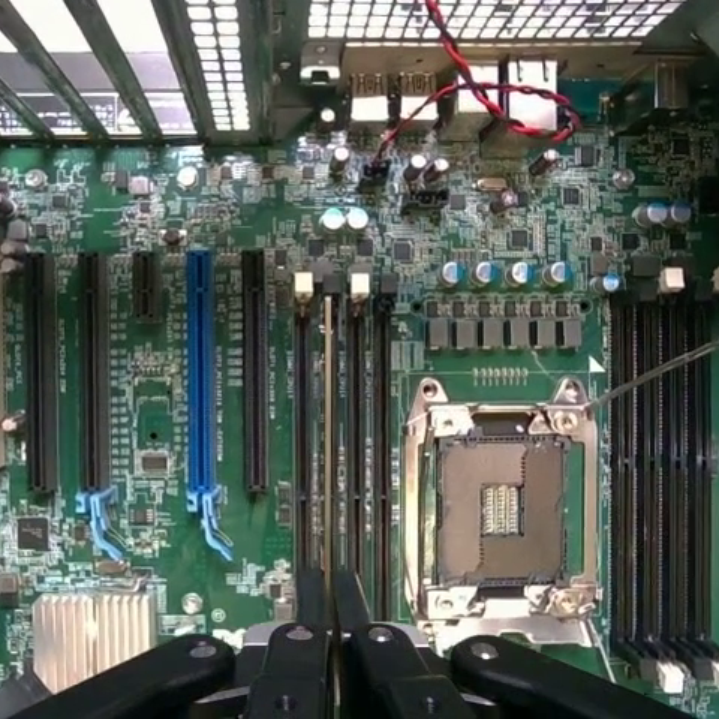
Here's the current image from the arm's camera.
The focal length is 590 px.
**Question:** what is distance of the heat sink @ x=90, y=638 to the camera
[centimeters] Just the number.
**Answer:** 22.3

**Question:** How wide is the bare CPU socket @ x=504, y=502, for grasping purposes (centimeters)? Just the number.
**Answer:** 4.7

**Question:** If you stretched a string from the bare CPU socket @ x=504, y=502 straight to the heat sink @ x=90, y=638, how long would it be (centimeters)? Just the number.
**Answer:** 16.8

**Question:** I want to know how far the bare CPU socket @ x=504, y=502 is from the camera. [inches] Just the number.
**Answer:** 9.1

